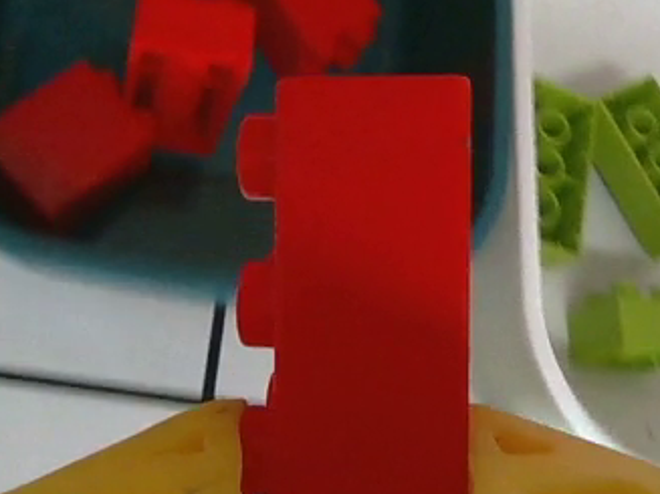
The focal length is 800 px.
the red lego at (57,152) z-depth = 21.9 centimetres
the red lego at (57,152) width across = 4.3 centimetres
